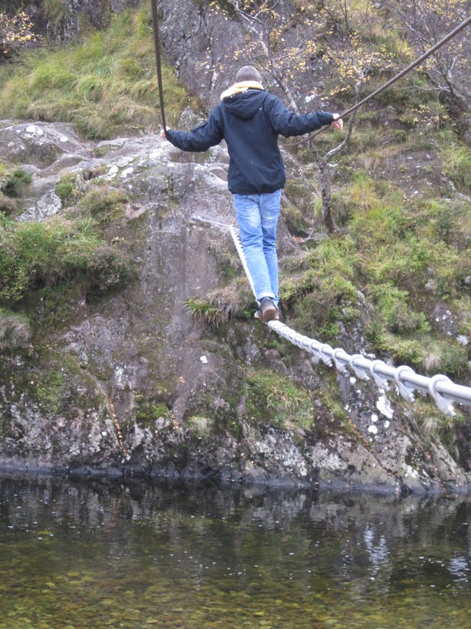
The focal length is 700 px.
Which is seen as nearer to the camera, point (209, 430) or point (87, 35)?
point (209, 430)

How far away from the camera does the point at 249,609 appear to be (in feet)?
16.7

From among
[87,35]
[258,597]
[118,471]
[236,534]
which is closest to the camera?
[258,597]

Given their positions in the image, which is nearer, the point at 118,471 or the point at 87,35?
the point at 118,471

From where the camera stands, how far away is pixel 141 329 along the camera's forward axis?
969cm

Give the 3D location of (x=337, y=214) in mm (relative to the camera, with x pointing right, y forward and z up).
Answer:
(1676, 11501, 1647)

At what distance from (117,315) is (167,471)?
92.4 inches

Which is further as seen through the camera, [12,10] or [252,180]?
[12,10]

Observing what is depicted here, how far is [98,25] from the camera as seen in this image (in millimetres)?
16234

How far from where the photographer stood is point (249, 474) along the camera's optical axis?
27.9 ft

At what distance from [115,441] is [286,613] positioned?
13.5ft

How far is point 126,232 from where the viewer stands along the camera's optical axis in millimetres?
10199

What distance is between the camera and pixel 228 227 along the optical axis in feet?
31.6

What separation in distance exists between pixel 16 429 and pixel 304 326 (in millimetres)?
3940

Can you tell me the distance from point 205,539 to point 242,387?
283 cm

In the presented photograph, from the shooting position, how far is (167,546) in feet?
20.6

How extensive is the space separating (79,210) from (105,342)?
2.14m

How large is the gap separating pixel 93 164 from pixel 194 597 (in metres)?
7.92

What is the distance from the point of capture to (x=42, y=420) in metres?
8.73

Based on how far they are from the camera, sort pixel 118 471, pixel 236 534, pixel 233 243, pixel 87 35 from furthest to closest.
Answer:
pixel 87 35, pixel 233 243, pixel 118 471, pixel 236 534

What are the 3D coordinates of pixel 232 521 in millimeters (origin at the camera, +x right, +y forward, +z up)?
(-31, 7078, -2075)

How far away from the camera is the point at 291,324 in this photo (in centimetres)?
956

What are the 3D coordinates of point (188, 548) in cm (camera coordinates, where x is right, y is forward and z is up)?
(-42, 624, -207)
